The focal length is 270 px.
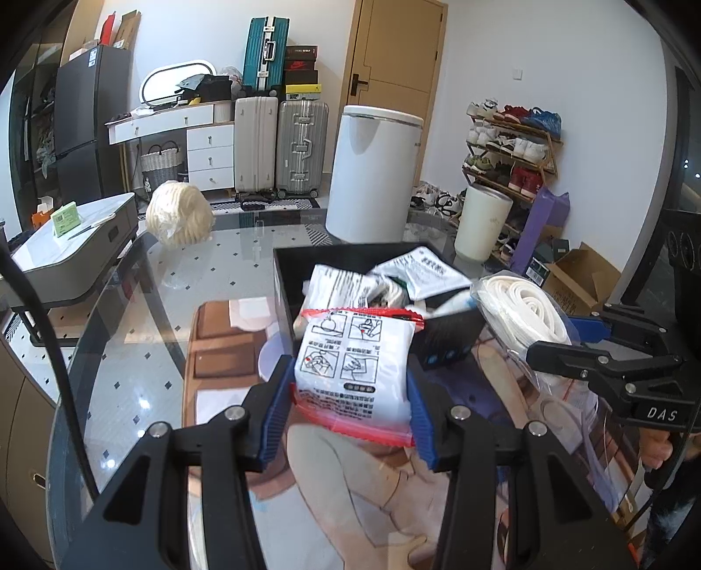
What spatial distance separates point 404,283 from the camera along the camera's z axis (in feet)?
0.832

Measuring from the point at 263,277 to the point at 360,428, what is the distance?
27.3 centimetres

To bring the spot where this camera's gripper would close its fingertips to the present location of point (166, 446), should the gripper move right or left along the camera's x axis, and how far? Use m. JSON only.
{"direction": "left", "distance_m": 0.054}

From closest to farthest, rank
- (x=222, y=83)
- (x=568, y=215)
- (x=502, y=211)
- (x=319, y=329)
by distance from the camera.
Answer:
(x=319, y=329) < (x=502, y=211) < (x=568, y=215) < (x=222, y=83)

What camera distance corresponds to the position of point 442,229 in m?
0.568

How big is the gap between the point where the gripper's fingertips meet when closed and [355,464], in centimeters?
9.6

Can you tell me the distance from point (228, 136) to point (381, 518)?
6.599ft

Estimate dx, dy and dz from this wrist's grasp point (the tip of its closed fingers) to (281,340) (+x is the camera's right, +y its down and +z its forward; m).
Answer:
(-0.063, 0.012, 0.116)

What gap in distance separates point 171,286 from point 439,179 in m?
2.526

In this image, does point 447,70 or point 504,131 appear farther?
point 447,70

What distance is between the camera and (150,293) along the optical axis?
28.1 centimetres

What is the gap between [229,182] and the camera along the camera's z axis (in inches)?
67.16

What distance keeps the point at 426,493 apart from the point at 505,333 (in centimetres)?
12.6

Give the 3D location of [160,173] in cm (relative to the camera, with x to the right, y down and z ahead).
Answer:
(-139.5, -86.7, 148.6)

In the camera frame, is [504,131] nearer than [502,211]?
No

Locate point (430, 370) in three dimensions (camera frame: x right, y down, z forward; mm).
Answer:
(78, 76, 244)

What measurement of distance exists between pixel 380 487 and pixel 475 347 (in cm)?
18.9

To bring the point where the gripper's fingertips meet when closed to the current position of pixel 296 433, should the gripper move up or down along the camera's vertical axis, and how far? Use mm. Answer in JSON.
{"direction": "down", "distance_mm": 71}

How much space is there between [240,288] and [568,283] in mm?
1337

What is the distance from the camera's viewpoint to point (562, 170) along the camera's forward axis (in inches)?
44.72

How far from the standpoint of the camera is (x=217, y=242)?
397 mm

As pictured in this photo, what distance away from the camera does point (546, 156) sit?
3.607 feet

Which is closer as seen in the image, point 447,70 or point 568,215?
point 568,215

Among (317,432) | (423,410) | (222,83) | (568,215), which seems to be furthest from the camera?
(222,83)

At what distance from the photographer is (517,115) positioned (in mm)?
1150

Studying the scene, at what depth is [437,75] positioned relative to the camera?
1.895 metres

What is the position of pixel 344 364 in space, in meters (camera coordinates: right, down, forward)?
(-0.002, 0.030, 0.108)
